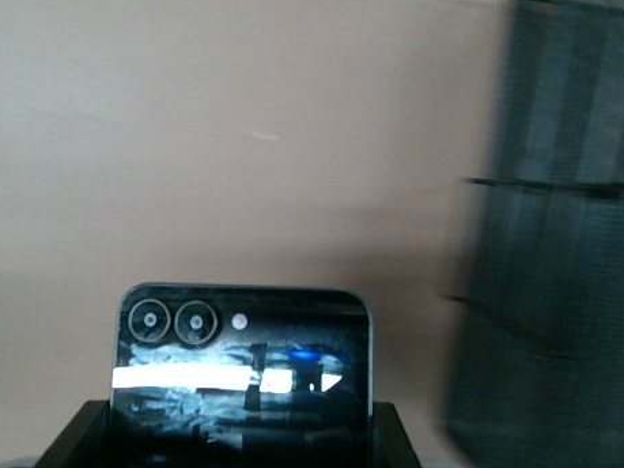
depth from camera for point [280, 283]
Estimated at 38.1 centimetres.
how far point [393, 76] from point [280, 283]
About 16.8 centimetres apart.
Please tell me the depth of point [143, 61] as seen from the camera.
Close to 34.8 centimetres.
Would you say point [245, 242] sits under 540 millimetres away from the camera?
Yes
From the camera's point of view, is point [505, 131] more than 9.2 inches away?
Yes
